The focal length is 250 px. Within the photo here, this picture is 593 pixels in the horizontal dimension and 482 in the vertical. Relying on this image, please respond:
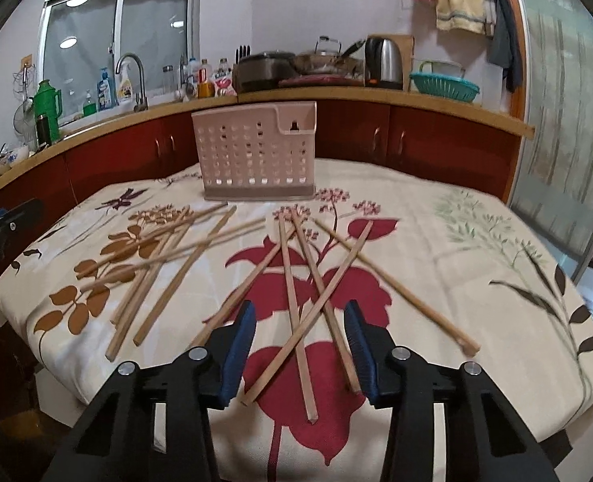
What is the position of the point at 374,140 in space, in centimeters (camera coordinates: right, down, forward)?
(23.7, -30.6, 68.4)

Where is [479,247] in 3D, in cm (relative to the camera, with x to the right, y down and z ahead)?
(24.4, 0.8, 26.4)

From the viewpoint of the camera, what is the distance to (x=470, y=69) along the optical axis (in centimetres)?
71.4

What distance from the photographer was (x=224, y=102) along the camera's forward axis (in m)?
0.955

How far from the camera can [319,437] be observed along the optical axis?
0.362 feet

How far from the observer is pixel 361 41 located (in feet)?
2.154

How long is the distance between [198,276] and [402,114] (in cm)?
67.1

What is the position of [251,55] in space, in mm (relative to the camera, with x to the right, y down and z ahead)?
(-231, -936, 980)

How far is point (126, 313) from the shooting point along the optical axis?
0.188 metres

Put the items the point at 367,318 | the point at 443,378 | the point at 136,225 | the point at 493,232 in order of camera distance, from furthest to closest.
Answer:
1. the point at 136,225
2. the point at 493,232
3. the point at 367,318
4. the point at 443,378

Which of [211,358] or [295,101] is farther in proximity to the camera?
[295,101]

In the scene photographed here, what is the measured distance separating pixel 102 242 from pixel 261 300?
29.5 centimetres

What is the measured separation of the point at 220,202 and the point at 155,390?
35.6cm

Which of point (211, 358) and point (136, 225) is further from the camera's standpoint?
point (136, 225)

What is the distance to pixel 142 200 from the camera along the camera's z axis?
0.428 metres

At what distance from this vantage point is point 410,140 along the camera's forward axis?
0.621 meters

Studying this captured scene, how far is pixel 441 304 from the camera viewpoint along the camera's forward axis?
0.192 m

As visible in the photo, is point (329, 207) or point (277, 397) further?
point (329, 207)

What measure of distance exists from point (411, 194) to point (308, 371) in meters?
0.364

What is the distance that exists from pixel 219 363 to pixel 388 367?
0.187 ft

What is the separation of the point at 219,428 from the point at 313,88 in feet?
2.939

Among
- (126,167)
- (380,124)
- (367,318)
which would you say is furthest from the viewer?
(126,167)

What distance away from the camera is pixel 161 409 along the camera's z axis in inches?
4.67
